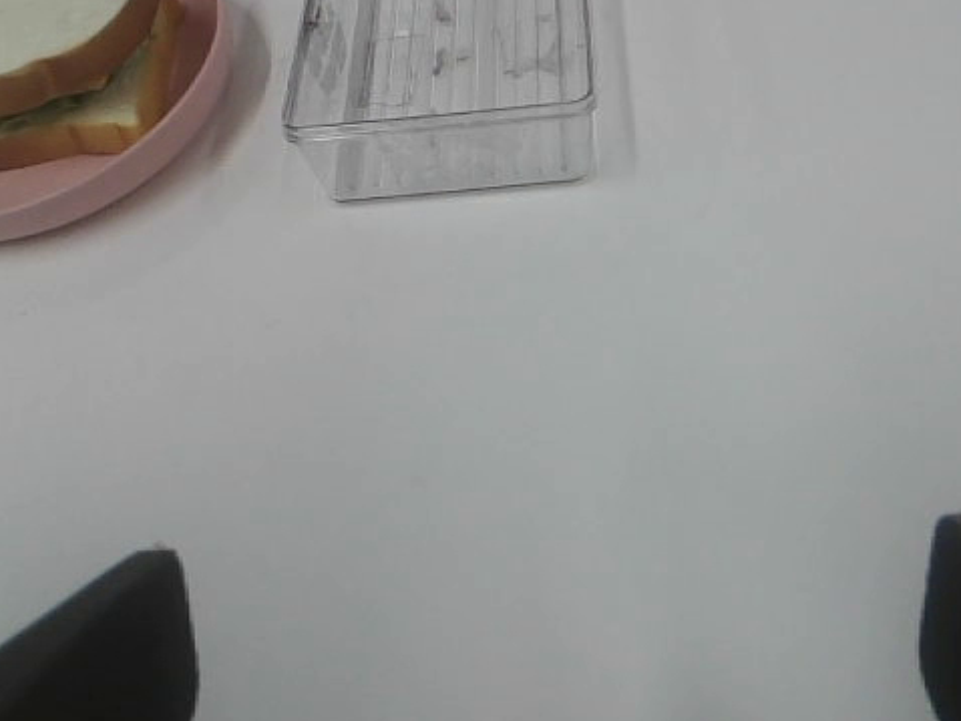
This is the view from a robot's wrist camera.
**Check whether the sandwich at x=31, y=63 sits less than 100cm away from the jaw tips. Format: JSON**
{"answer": true}

